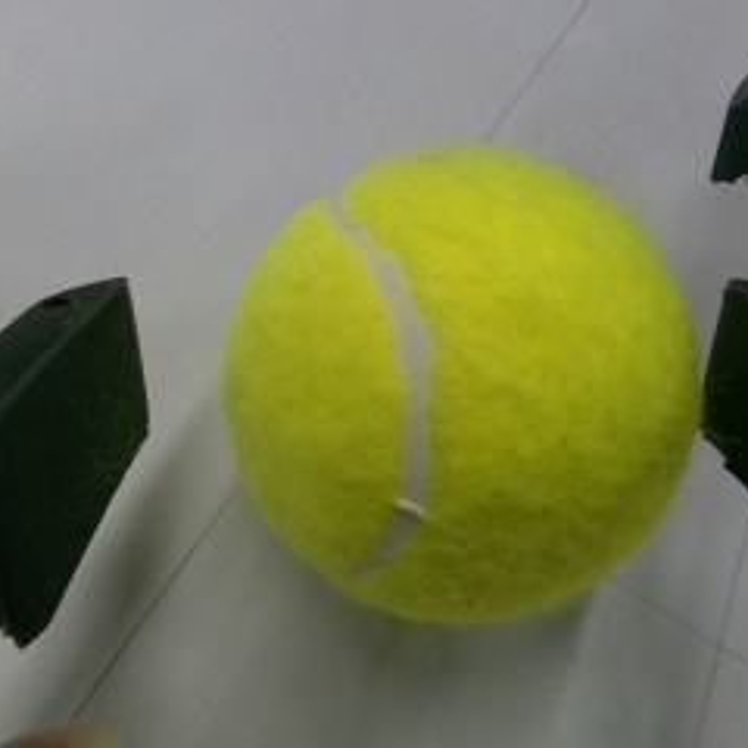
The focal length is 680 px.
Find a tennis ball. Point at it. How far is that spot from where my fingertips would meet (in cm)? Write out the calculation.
Where the fingertips would meet: pixel (410, 345), depth ≈ 10.8 cm
Tennis ball: pixel (465, 397), depth ≈ 7.0 cm
Forward = object depth − fingertip depth = 7.0 − 10.8 = -3.8 cm
Right of the fingertips ≈ 0.4 cm
Down from the fingertips ≈ 0.7 cm
Distance = √(forward² + right² + down²) = √((-3.8)² + 0.4² + 0.7²) = 3.9 cm
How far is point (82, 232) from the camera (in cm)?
13.8
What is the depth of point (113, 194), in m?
0.144
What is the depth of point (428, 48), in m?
0.192
